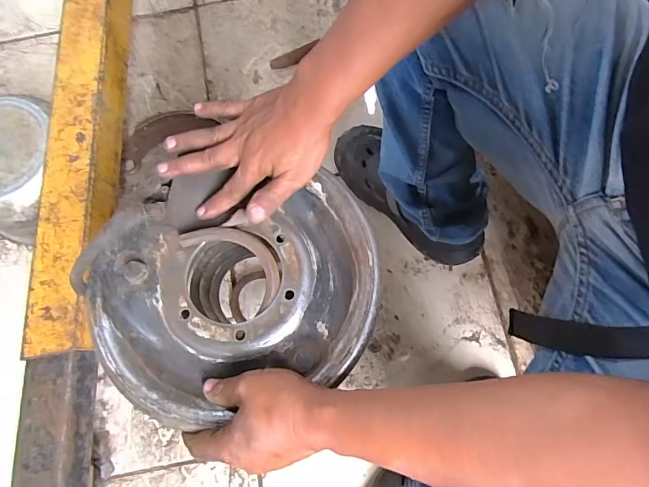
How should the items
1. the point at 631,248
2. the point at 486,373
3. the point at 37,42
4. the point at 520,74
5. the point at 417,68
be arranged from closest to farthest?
the point at 631,248, the point at 520,74, the point at 417,68, the point at 486,373, the point at 37,42

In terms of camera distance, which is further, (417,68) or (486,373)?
(486,373)

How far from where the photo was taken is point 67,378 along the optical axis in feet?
1.722

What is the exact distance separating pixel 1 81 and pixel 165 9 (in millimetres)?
324

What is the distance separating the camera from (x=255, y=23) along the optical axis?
2.752 feet

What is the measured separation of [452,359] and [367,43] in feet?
1.621

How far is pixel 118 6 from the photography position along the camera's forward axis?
2.200 ft

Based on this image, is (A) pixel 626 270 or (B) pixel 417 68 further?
(B) pixel 417 68

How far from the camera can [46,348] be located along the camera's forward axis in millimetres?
529

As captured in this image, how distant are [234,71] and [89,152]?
32.8 centimetres

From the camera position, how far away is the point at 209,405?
37.9cm

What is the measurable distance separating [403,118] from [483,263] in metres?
0.308

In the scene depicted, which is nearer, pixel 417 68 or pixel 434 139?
pixel 417 68

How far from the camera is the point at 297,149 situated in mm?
388

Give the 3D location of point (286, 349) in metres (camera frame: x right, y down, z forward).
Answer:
(-0.034, 0.096, 0.401)

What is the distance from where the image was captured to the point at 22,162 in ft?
2.079

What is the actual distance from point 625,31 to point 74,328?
642 mm

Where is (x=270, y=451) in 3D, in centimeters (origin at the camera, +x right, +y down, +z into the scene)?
(-4.0, 15.5, 33.2)

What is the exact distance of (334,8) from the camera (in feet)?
2.765

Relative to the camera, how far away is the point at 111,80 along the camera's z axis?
0.649 metres

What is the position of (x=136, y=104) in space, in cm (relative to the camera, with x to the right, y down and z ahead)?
(-34.0, -25.1, 80.1)

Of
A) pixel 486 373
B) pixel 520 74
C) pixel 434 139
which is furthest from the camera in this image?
pixel 486 373

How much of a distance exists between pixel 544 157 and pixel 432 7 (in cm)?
17.6
